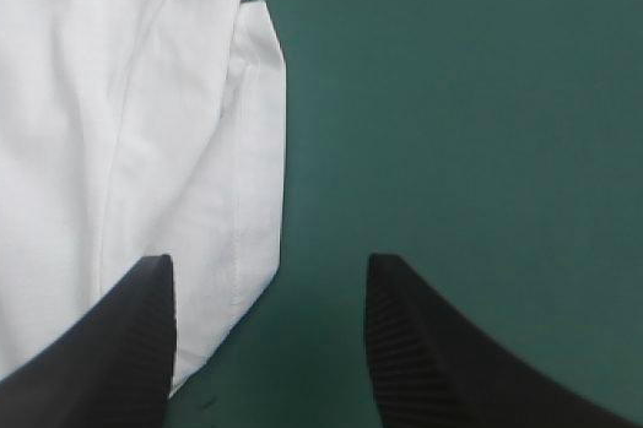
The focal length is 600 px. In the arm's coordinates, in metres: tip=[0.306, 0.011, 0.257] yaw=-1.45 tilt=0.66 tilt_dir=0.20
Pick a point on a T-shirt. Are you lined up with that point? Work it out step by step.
T-shirt: pixel (76, 85)
Spot straight below the gripper: (278, 315)
Offset right in the picture ≈ -0.111 m
Offset up in the picture ≈ 0.117 m
Picture right, in the arm's axes = (cos(yaw), sin(yaw)) = (cos(-1.45), sin(-1.45)) = (0.121, -0.993)
Picture up, in the arm's axes = (-sin(yaw), cos(yaw)) = (0.993, 0.121)
Move = offset right × picture right + offset up × picture up = -0.111 × (0.121, -0.993) + 0.117 × (0.993, 0.121) = (0.103, 0.124) m
Goal = tip + move = (0.306, 0.011) + (0.103, 0.124) = (0.409, 0.135) m
Distance to move = √(0.103² + 0.124²) = 0.161 m
Lined up (within 0.02 m)? 0.161 ≥ 0.02, so no
